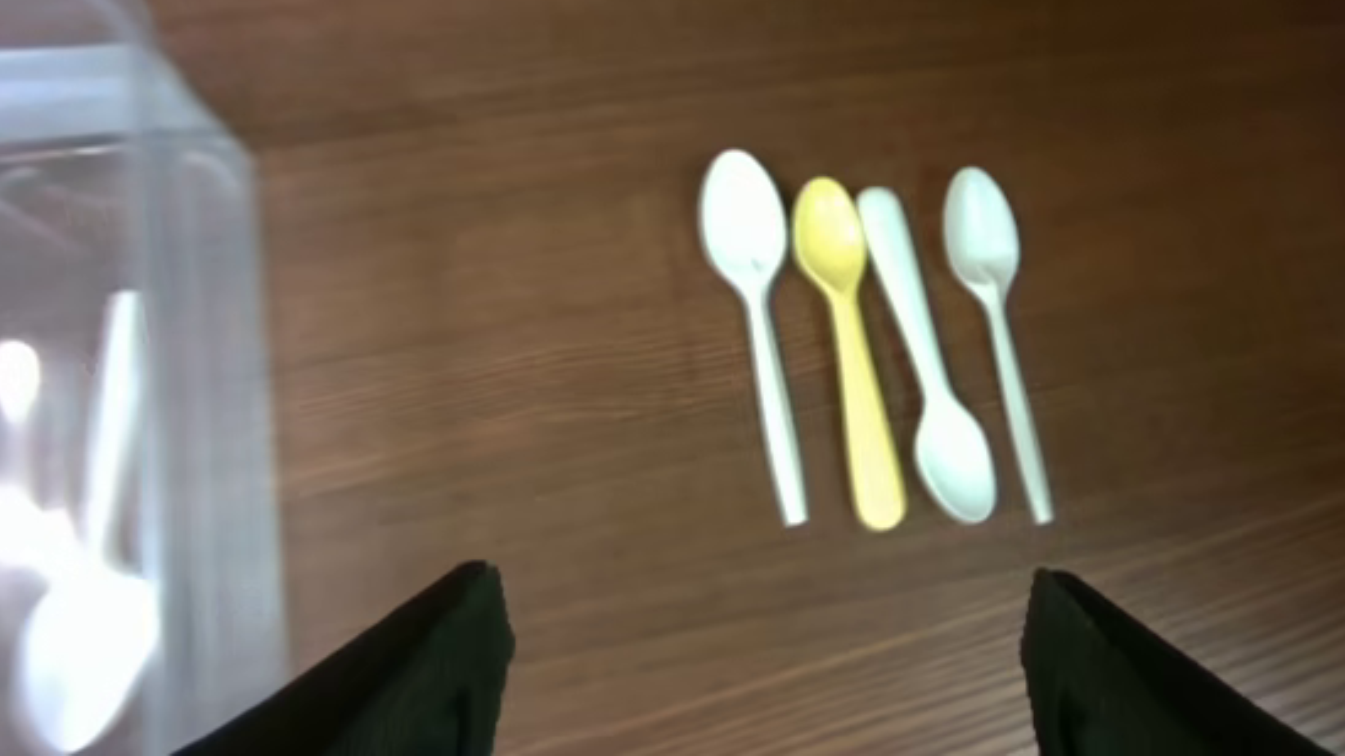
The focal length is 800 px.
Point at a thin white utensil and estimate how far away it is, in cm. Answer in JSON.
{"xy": [948, 447], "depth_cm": 35.4}
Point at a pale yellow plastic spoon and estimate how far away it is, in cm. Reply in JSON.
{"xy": [828, 229], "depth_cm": 36.8}
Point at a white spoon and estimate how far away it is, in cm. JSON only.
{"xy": [980, 224], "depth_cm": 37.1}
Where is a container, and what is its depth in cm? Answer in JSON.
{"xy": [128, 462], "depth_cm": 30.6}
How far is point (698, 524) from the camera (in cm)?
33.9
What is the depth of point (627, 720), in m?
0.317
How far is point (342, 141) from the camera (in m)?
0.355
